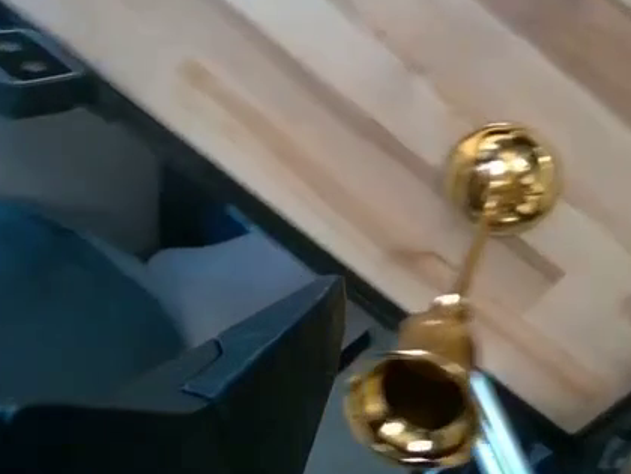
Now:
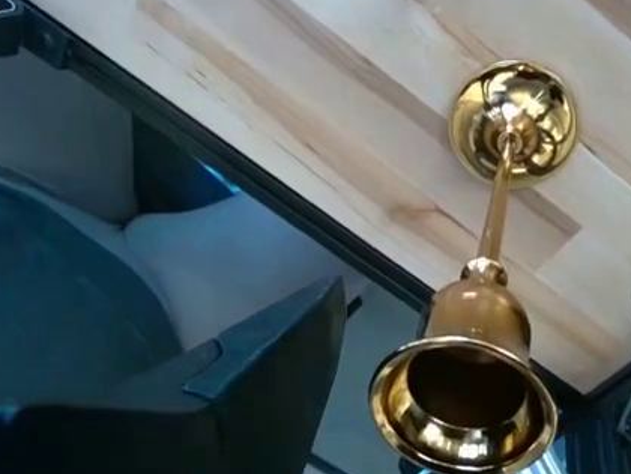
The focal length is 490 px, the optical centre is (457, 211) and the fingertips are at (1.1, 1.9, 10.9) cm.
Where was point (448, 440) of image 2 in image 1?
[402, 435]
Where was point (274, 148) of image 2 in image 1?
[287, 193]
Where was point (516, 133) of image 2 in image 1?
[502, 187]
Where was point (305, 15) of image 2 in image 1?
[321, 82]
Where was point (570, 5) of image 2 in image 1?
[553, 78]
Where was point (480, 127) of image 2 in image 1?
[470, 180]
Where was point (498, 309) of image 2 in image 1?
[453, 336]
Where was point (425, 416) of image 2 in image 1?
[391, 416]
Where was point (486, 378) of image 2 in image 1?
[446, 389]
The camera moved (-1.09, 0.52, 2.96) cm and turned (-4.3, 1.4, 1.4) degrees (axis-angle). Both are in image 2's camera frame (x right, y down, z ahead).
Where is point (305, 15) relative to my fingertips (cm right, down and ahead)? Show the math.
Same point in image 1: (321, 82)
Lens distortion: small
Corrected for the turn = (321, 82) rotated by (4.3, -1.4, -1.4) degrees = (301, 44)
Shift in y = 44 - 15 = 29 px
Pixels from centre = 44 - 211 = -167 px
Depth = (focal length · move down - pixels from centre · move ahead) / shift = (490 · 0.52 - (-167) · 2.96) / 29 = (254.8 - (-494.32)) / 29 = 749.12 / 29 = 25.8 cm
Right of the camera = (x - centre x) · depth / focal length = (305 - 457) · 25.8 / 490 = -8.0 cm
Down from the camera = (y - centre y) · depth / focal length = (15 - 211) · 25.8 / 490 = -10.3 cm
From the fingertips = (right, down, depth) - fingertips = (-8.0, -10.3, 25.8) - (1.1, 1.9, 10.9) = (-9.1, -12.2, 14.9) cm
Between the fingers? no
